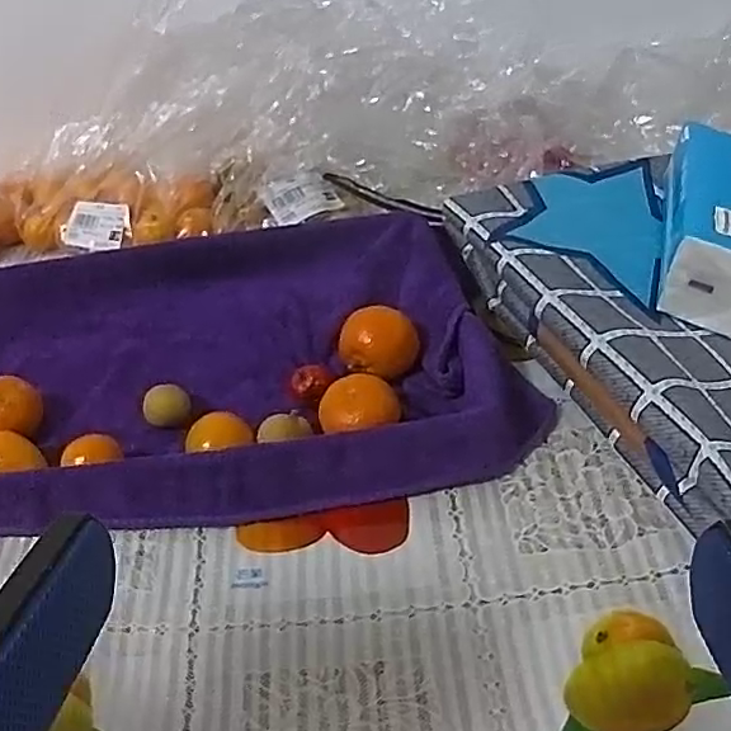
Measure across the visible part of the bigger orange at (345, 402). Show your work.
Physical size ≈ 4.0 cm
Endpoints: (317, 407), (398, 395)
Size in the image = √((398 − 317)² + (407 − 395)²) = 82 px
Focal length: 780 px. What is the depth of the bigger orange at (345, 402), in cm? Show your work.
Depth = focal length × physical size / size in the image = 780 × 4.0 / 82 = 38.0 cm
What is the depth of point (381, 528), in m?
0.357
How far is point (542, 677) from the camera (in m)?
0.286
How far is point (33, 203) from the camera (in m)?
0.591
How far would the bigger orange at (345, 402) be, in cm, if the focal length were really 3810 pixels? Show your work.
Depth = focal length × physical size / size in the image = 3810 × 4.0 / 82 = 185.9 cm
